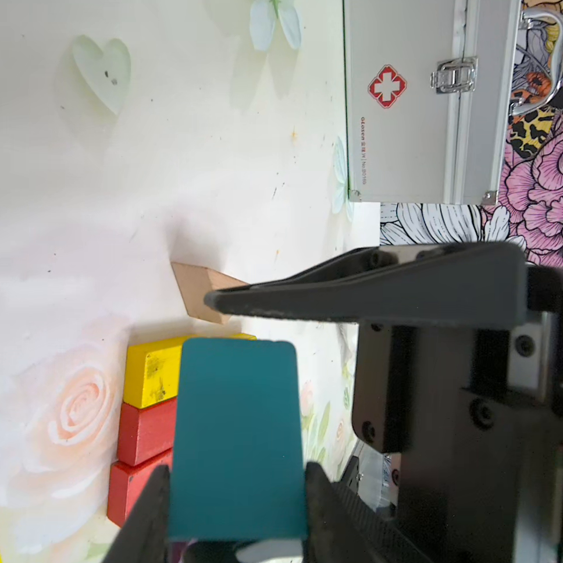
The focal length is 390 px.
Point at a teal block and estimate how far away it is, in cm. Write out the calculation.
Location: (238, 497)
Edges: (174, 439), (300, 439)
Span in pixels = 300 − 174 = 126 px
True span ≈ 3.1 cm
Depth = focal length × true span / span in pixels = 390 × 3.1 / 126 = 9.6 cm
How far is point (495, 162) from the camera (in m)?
0.408
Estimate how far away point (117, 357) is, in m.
0.217
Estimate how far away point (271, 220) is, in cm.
34.5
